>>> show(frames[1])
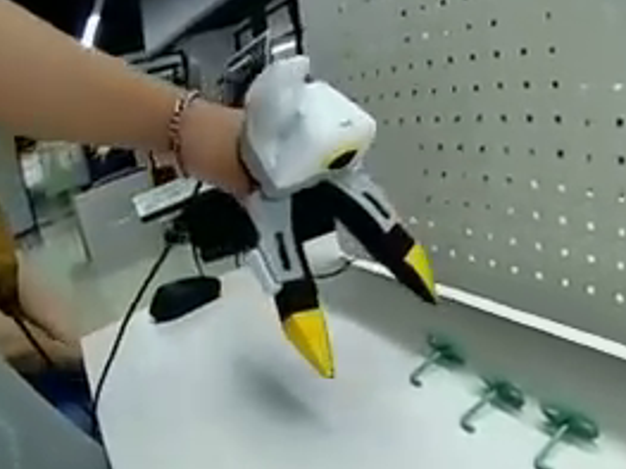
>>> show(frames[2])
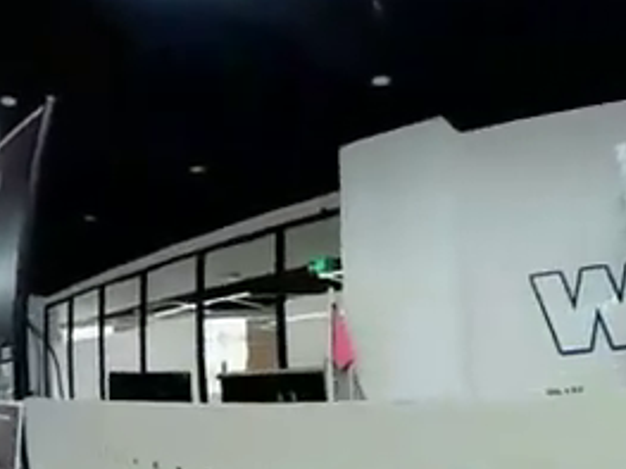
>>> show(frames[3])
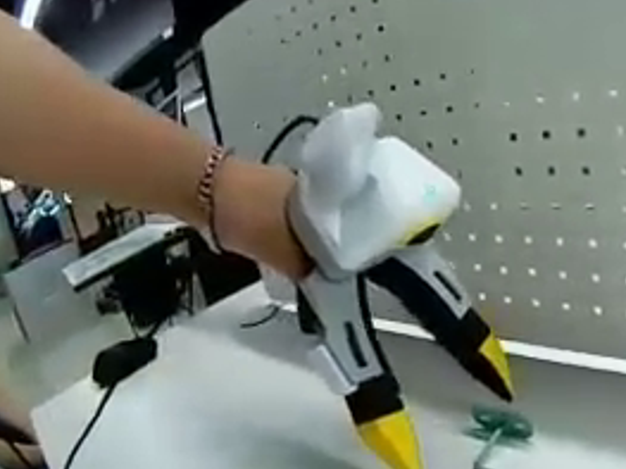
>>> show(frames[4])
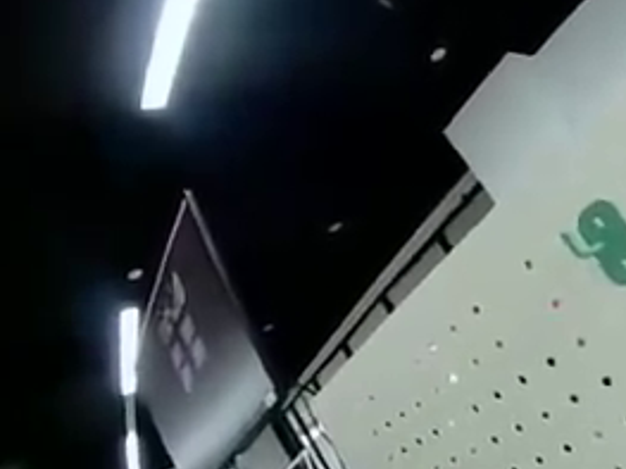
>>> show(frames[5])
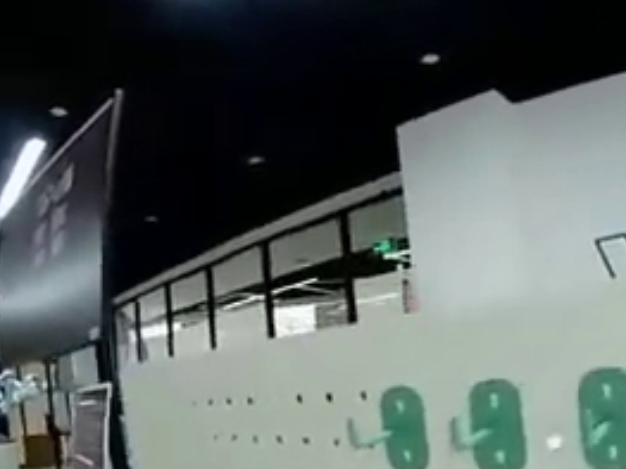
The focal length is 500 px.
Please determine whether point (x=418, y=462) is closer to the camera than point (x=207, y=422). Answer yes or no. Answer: Yes
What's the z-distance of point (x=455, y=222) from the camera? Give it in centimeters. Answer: 282.6 cm from the camera.
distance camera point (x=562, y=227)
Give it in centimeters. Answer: It's 251.4 cm away.
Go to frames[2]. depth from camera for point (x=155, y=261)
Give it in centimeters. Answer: It's 518.4 cm away.
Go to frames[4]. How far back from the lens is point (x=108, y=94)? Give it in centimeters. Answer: 213.4 cm from the camera.
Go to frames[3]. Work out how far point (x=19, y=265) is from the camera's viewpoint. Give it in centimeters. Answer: Roughly 406.4 cm from the viewpoint.
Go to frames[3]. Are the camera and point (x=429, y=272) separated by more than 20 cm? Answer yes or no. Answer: Yes
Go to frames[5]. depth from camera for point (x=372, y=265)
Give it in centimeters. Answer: Around 403.1 cm.
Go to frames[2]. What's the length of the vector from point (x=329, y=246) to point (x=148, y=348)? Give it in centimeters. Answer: It comes to 242.3 cm.
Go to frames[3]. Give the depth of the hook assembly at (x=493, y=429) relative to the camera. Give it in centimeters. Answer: Roughly 29.5 cm.
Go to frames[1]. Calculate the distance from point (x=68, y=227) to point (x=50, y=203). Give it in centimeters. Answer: Estimated: 32.8 cm.
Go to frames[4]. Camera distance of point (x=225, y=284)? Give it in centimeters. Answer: I'd say 72.2 cm.
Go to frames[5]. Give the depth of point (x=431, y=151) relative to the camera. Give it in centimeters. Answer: About 303.5 cm.
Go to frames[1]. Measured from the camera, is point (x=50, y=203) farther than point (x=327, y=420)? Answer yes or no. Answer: Yes
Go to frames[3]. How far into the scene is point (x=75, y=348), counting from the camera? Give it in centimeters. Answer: Estimated at 350.6 cm.
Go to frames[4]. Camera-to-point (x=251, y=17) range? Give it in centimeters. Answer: Maybe 215.3 cm.
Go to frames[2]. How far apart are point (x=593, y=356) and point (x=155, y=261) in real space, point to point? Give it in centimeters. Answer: 430.9 cm
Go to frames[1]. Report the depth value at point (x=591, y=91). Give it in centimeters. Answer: Depth: 29.1 cm.
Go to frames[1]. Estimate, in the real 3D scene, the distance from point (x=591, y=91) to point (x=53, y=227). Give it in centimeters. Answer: Just about 558.9 cm.
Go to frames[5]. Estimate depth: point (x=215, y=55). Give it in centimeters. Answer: Estimated at 268.1 cm.
